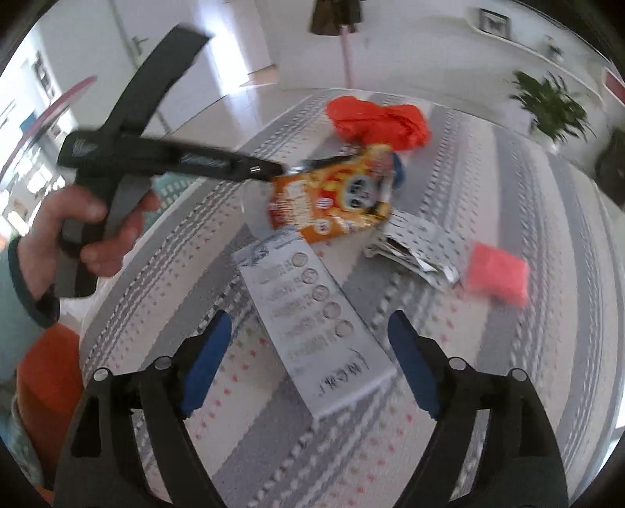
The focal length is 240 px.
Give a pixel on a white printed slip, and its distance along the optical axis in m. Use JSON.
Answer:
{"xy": [313, 313], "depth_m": 0.146}

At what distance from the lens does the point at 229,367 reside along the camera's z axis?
0.549 feet

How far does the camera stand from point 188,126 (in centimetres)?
162.1

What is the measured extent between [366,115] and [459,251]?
203 millimetres

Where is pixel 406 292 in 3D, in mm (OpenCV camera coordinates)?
(76, 30, 183)

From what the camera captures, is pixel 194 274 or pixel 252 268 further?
pixel 194 274

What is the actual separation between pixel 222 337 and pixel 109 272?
13.2 cm

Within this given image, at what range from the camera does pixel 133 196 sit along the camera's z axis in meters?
0.129

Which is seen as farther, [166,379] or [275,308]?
[275,308]

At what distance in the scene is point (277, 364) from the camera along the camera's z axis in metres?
0.165

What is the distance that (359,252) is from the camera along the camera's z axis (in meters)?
0.210

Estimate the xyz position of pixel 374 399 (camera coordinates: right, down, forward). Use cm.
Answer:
(4.2, 10.0, 14.0)

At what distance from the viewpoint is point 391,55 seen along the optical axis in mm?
1074

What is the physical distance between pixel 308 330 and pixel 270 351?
0.170 feet

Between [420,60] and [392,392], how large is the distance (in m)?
1.677

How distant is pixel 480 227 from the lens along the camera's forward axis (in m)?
0.203

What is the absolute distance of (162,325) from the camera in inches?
7.68

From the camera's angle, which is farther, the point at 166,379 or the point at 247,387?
the point at 247,387
